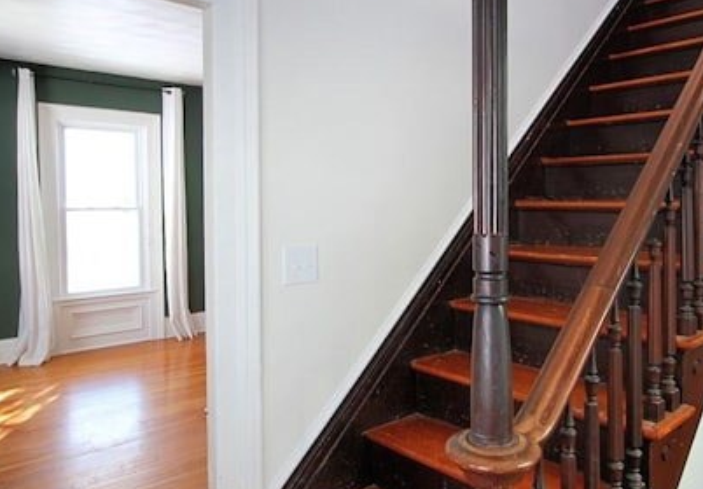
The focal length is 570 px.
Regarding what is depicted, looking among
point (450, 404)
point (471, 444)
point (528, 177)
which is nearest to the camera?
point (471, 444)

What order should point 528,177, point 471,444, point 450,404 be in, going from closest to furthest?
point 471,444 → point 450,404 → point 528,177

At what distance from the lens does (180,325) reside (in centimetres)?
627

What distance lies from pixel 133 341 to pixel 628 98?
17.2ft

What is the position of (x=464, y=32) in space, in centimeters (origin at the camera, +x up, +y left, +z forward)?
(91, -49, 242)

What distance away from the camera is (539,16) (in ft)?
9.27

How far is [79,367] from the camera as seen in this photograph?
520 centimetres

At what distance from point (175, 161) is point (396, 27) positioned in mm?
4470

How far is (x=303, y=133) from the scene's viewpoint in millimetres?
1892

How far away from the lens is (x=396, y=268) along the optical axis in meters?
2.18

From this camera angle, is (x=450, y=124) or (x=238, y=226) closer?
(x=238, y=226)

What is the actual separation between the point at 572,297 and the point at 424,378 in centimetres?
67

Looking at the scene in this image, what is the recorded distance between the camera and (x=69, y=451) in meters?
3.46

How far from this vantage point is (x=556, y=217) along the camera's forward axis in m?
2.47

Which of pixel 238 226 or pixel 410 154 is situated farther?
pixel 410 154

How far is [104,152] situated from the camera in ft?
19.3

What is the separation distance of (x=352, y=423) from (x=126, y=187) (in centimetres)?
481

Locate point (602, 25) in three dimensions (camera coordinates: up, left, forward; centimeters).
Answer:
(123, -141, 313)

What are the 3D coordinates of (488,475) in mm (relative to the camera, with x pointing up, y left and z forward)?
(-377, -224, 912)

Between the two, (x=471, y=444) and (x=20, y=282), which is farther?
(x=20, y=282)

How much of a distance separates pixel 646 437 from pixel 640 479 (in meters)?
0.12

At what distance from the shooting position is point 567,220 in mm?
2441

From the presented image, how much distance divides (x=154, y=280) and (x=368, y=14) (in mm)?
4787
